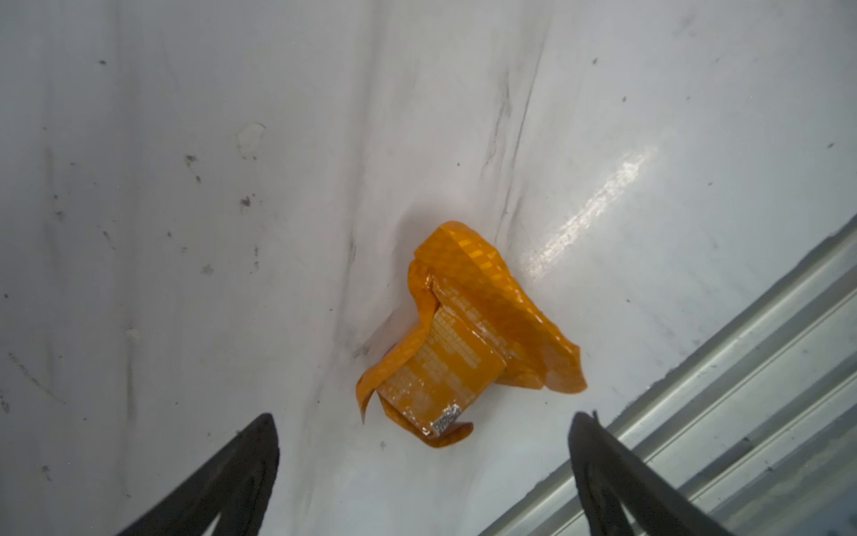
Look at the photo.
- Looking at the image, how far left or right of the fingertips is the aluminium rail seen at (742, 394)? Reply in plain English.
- Relative to the jaws, the side-to-side position of the aluminium rail seen at (742, 394) is 5.2 inches right.
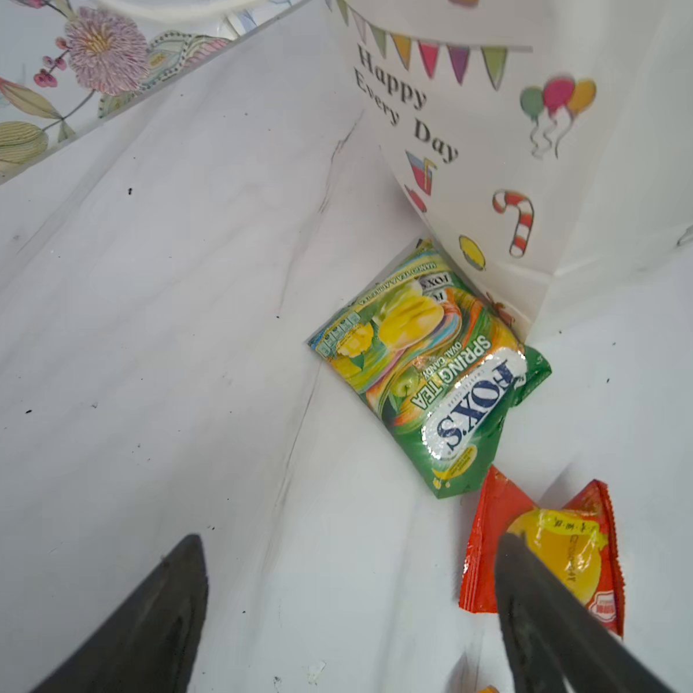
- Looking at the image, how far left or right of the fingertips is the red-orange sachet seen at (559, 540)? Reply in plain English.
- Relative to the jaws, the side-to-side position of the red-orange sachet seen at (559, 540) is 4.9 inches right.
